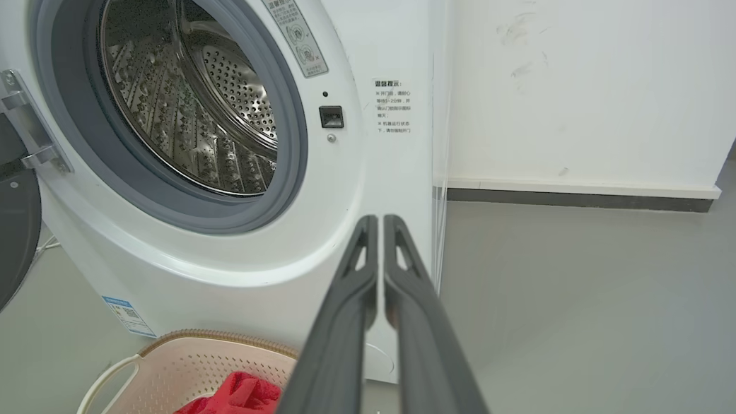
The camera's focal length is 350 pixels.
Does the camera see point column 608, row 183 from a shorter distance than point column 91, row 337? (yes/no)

No

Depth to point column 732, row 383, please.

About 52.5 centimetres.

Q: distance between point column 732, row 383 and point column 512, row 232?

They're about 49.0 centimetres apart.

